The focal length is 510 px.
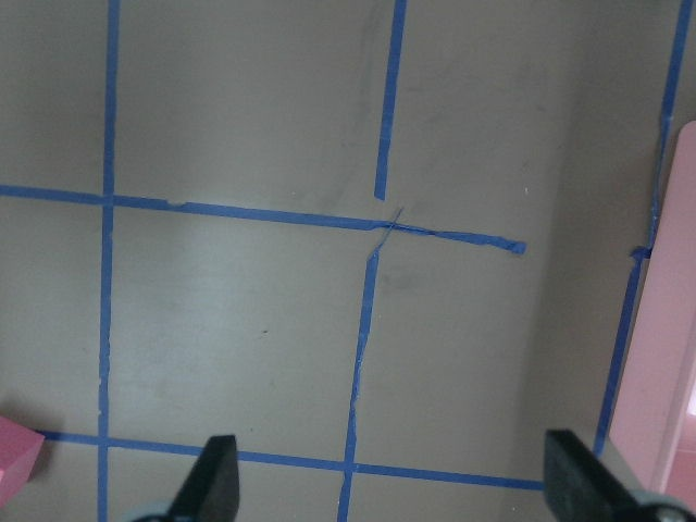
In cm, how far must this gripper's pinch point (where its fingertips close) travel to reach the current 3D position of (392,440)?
34.6

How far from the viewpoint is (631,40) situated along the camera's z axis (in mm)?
420

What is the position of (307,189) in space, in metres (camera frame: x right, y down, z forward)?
(-0.037, -0.065, 0.447)

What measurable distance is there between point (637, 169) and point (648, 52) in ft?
0.316

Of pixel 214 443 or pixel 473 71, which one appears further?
pixel 473 71

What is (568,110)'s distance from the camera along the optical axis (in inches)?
16.96

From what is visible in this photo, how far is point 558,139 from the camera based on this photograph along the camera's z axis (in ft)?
1.428

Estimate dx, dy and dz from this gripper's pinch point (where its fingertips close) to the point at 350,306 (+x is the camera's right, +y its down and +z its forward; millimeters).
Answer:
(-11, -18, 304)

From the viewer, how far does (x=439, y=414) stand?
1.575ft

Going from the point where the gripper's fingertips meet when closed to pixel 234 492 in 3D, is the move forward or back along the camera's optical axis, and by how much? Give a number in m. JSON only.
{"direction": "back", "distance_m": 0.019}

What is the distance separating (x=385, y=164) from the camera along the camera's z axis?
442mm

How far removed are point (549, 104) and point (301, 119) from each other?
0.213 meters

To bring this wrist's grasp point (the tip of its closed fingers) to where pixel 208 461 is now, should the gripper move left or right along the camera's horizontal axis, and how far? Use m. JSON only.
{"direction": "left", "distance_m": 0.048}

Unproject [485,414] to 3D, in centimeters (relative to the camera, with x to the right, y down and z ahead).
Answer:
(12.9, 14.4, 47.9)

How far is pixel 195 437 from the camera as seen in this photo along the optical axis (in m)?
0.490

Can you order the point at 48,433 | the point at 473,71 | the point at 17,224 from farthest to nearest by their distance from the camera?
1. the point at 48,433
2. the point at 17,224
3. the point at 473,71

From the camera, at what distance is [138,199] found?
0.452 meters

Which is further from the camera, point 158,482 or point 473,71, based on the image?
point 158,482

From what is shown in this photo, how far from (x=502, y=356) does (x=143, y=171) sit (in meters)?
0.367

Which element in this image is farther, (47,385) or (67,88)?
(47,385)

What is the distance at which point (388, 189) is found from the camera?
446 mm

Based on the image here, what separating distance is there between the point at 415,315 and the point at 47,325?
34.6 centimetres

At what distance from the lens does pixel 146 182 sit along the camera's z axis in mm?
449

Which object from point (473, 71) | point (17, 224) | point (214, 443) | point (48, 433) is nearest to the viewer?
point (214, 443)

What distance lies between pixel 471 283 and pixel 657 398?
0.174 meters

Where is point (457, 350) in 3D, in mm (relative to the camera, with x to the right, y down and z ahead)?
(100, 82, 469)

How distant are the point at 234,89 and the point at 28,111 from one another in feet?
0.602
